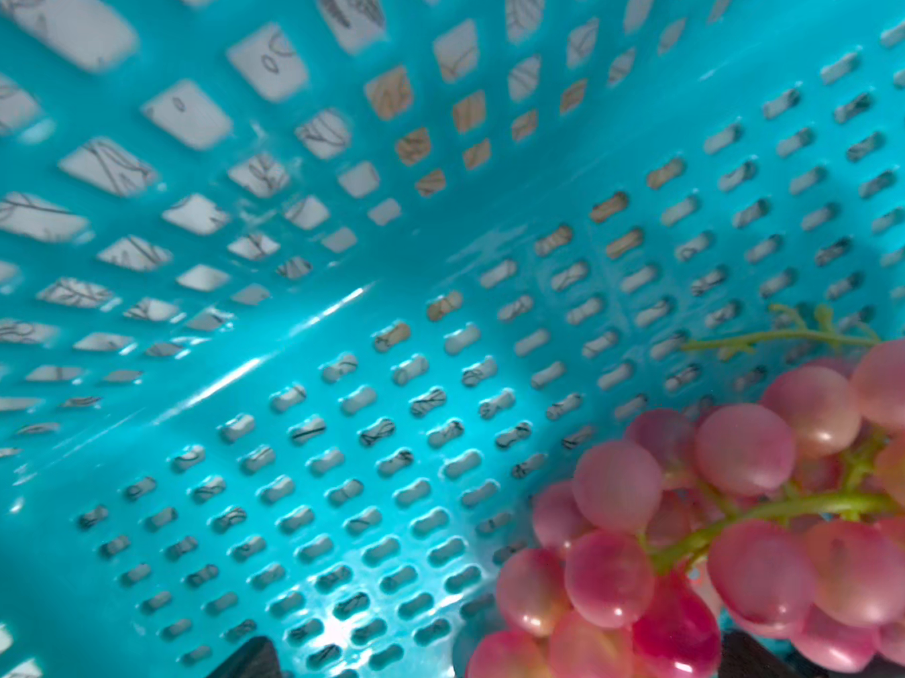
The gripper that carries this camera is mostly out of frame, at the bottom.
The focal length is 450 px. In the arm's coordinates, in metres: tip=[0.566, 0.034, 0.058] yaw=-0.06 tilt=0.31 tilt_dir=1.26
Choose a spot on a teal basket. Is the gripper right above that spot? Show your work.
Teal basket: pixel (277, 270)
Where the gripper would land: (481, 556)
Gap right in the image ≈ -0.048 m
Gap up in the image ≈ 0.075 m
Image right, in the arm's axes = (cos(yaw), sin(yaw)) = (cos(-0.06), sin(-0.06)) = (0.998, -0.060)
Image up, in the arm's axes = (-sin(yaw), cos(yaw)) = (0.060, 0.998)
Move = gap right × image right + gap up × image up = -0.048 × (0.998, -0.060) + 0.075 × (0.060, 0.998) = (-0.043, 0.078) m
Target = tip + move = (0.566, 0.034) + (-0.043, 0.078) = (0.523, 0.112) m
Length of the move = √((-0.043)² + 0.078²) = 0.089 m
Lined up (within 0.02 m)? 0.089 ≥ 0.02, so no
